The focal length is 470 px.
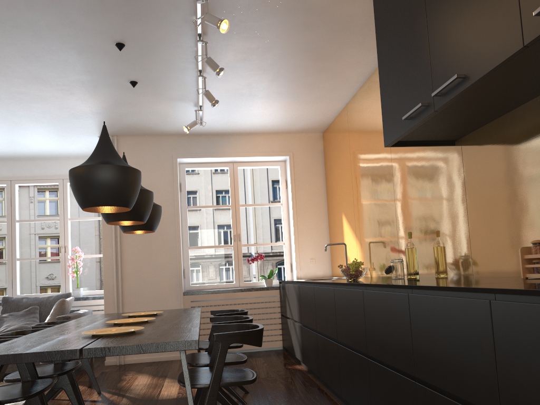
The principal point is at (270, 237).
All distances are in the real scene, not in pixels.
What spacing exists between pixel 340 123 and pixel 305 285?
205cm

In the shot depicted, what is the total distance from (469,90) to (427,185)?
139cm

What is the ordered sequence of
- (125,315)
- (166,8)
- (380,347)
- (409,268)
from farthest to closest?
(125,315), (409,268), (166,8), (380,347)

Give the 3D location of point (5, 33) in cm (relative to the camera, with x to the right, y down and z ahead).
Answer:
(-189, -145, 332)

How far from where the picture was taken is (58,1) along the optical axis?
9.78 ft

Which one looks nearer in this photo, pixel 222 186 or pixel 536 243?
pixel 536 243

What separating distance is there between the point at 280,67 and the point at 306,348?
8.50 feet

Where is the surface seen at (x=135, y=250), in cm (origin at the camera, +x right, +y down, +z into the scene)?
(-165, 16, 572)

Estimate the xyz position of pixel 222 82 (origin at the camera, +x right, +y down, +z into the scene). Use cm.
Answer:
(-44, -145, 438)

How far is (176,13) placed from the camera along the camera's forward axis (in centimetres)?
320

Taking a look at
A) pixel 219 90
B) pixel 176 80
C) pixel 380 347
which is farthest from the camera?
pixel 219 90

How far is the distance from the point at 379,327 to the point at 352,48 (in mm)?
2428

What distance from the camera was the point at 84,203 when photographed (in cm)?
266

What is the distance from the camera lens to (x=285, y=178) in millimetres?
6313

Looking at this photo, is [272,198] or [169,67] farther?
[272,198]

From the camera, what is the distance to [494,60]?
6.00 ft

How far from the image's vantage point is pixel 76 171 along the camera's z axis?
2.62 meters

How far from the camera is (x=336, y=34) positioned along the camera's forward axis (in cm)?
360

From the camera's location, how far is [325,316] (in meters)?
3.68

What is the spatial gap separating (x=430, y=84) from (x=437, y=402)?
1508 millimetres

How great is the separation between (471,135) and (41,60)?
329 cm

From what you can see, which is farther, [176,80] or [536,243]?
[176,80]

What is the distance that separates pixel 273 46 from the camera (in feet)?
12.2
